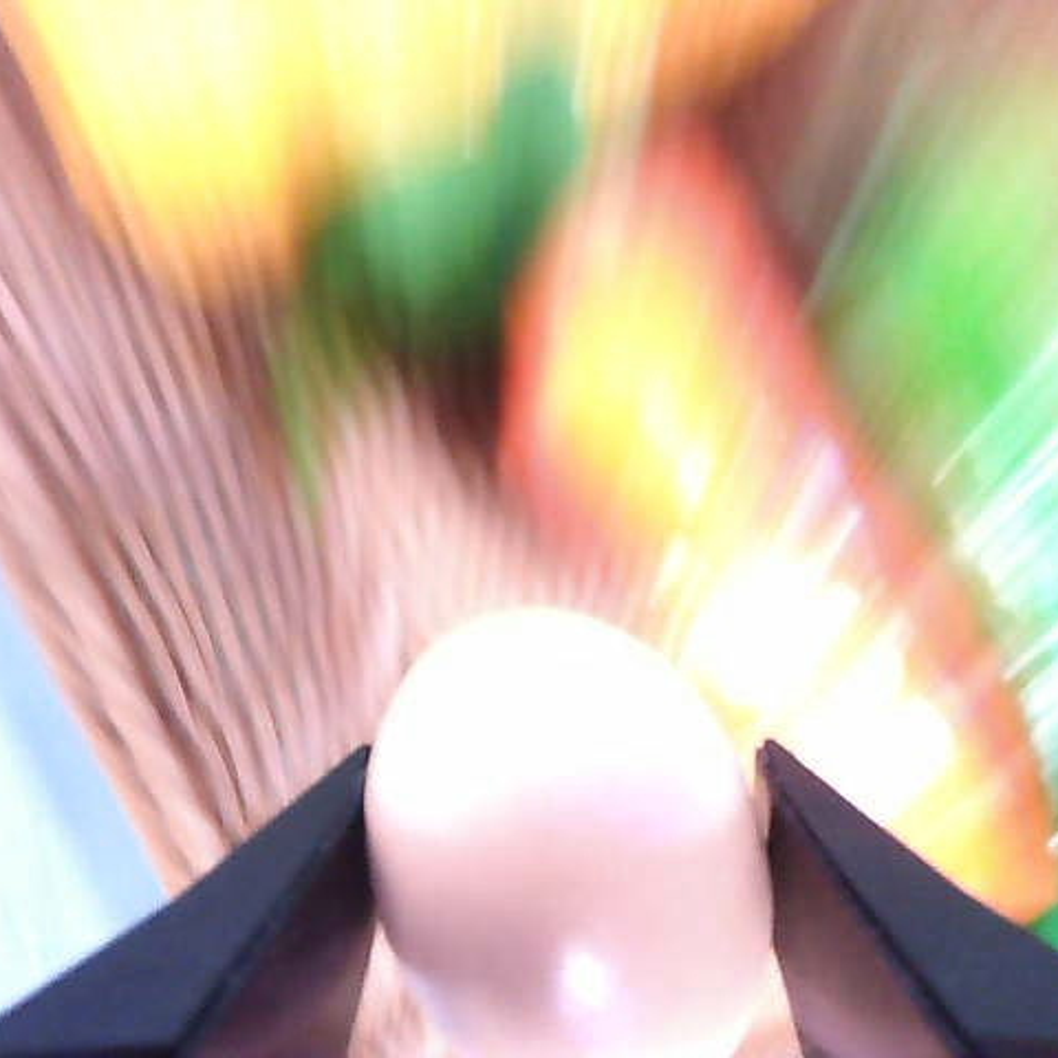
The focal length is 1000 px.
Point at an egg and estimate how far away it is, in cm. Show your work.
Position in the image: (563, 827)
Edge pixels: (369, 833), (757, 833)
Span in pixels = 757 - 369 = 388 px
Actual span ≈ 4.0 cm
Distance from the camera = focal length × actual span / span in pixels = 1000 × 4.0 / 388 = 10.3 cm
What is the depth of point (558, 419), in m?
0.155
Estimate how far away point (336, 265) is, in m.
0.163
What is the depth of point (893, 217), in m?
0.180
